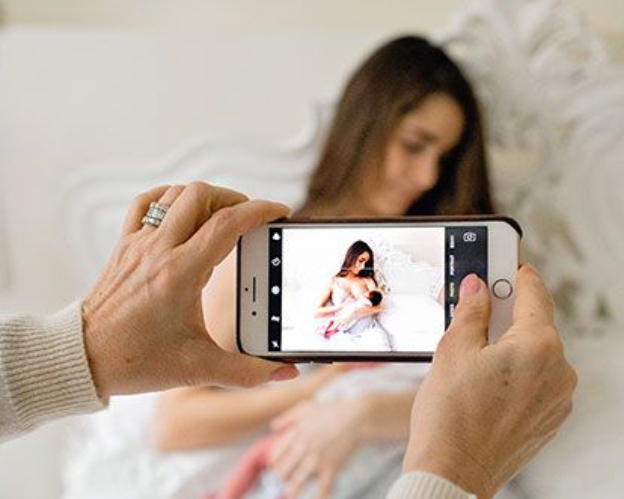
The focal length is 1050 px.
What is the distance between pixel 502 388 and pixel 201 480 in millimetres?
643

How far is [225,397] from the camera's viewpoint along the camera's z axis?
44.9 inches

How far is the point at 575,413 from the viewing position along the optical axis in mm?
1123

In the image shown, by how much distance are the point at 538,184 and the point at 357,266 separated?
60cm

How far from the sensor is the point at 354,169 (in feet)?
3.92

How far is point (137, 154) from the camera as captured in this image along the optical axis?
1.38 metres

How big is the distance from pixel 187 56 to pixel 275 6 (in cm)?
13

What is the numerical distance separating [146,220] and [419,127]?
1.88 feet

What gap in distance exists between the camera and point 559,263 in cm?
128

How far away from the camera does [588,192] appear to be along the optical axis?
1294 millimetres

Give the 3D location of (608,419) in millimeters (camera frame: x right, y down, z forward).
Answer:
(311, 179, 1125)

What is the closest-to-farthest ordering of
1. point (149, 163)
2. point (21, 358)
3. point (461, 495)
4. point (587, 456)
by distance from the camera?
point (461, 495), point (21, 358), point (587, 456), point (149, 163)

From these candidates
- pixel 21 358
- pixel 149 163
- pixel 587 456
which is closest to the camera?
pixel 21 358

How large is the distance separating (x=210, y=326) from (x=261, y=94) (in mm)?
672

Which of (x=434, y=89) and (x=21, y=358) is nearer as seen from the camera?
(x=21, y=358)

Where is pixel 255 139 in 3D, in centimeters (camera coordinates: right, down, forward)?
(-7, -14, 134)

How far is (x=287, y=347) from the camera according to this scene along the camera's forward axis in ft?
2.39

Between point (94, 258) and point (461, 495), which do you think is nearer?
point (461, 495)

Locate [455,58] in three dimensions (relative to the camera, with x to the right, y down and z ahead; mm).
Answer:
(172, -230, 1278)

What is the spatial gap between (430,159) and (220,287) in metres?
0.48

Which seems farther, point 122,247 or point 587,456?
point 587,456

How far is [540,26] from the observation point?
4.19 feet

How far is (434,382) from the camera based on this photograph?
1.82 feet
